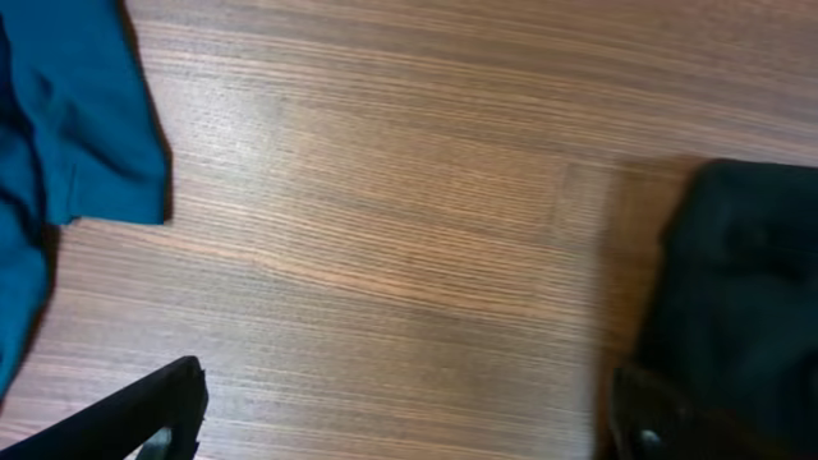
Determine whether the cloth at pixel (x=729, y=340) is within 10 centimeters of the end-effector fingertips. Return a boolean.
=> false
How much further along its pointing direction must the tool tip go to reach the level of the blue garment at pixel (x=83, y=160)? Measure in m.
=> around 0.141 meters
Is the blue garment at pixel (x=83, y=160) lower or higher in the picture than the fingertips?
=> higher
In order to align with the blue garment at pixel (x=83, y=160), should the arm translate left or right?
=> left
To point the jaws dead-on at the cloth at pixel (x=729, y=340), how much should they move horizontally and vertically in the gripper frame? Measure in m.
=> right by 0.174 meters, down by 0.079 meters
